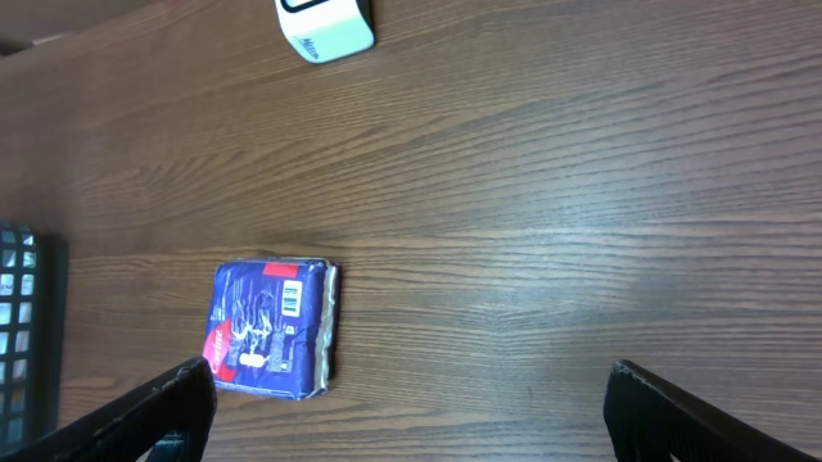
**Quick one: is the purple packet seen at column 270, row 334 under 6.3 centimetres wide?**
no

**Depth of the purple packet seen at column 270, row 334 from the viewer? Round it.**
0.40 metres

